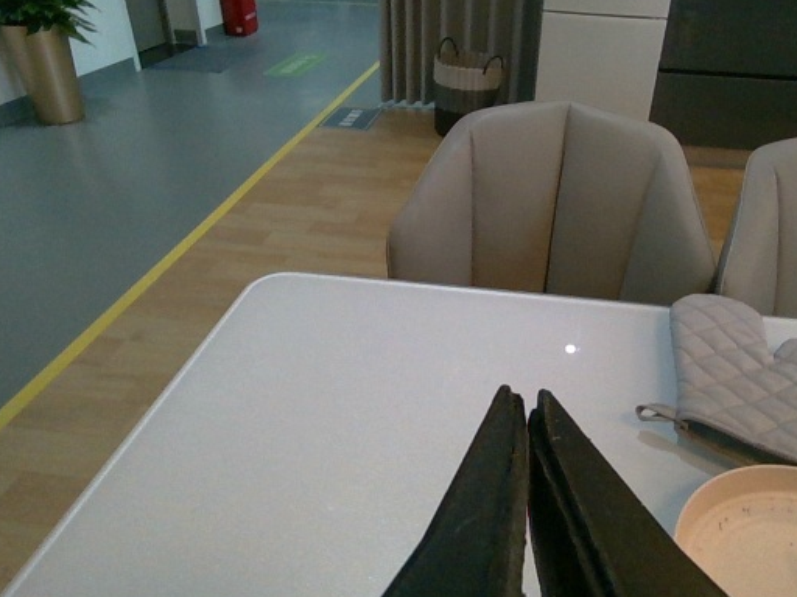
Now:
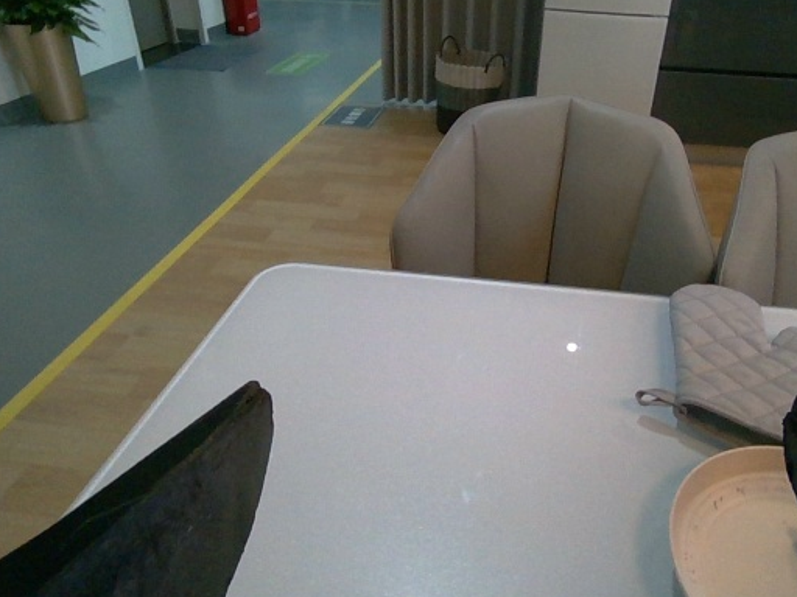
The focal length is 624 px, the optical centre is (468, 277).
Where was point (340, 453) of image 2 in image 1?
[333, 470]
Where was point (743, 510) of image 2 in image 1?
[745, 531]
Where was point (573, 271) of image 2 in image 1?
[572, 278]
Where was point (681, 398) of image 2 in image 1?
[681, 414]
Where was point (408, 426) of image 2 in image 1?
[403, 442]
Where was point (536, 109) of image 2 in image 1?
[534, 115]
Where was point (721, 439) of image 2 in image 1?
[724, 456]
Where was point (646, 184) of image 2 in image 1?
[646, 191]
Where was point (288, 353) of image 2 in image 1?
[281, 366]
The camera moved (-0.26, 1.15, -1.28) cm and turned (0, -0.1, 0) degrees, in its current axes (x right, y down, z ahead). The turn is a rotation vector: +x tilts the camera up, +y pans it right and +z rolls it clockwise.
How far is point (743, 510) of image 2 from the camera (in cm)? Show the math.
Same point in image 1: (745, 531)
Lens distortion: small
With the camera's turn undone = (745, 531) rotated by (0, 0.1, 0) degrees = (746, 531)
Disparity in y = 531 - 510 = 21 px
Pixels from centre = 531 - 277 = 254 px
Depth = (focal length * move down - pixels from centre * move ahead) / disparity = (624 * 1.15 - 254 * (-1.28)) / 21 = (717.6 - (-325.12)) / 21 = 1042.72 / 21 = 49.7 cm
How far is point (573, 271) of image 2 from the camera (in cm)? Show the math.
Same point in image 1: (572, 278)
Lens distortion: small
With the camera's turn undone = (572, 278) rotated by (0, 0.1, 0) degrees = (573, 278)
Disparity in y = 278 - 271 = 7 px, too small to triangulate
Depth ≈ 96.8 cm
